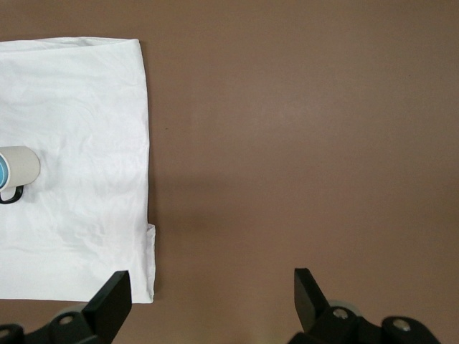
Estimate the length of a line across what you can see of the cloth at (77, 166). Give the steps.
Actual size: about 60.1 cm
Edges: (77, 38), (77, 300)
Apparent size = 300 - 38 = 262 px
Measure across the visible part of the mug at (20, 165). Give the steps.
Actual size: about 11.8 cm
Edges: (20, 146), (20, 198)
Apparent size = 198 - 146 = 52 px
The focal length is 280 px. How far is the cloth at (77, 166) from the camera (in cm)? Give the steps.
Distance = focal length * actual size / apparent size = 280 * 60.1 / 262 = 64.2 cm
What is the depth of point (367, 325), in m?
0.104
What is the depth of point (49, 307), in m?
0.671
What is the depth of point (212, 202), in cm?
63.8
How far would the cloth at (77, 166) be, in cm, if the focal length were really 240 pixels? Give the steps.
Distance = focal length * actual size / apparent size = 240 * 60.1 / 262 = 55.1 cm
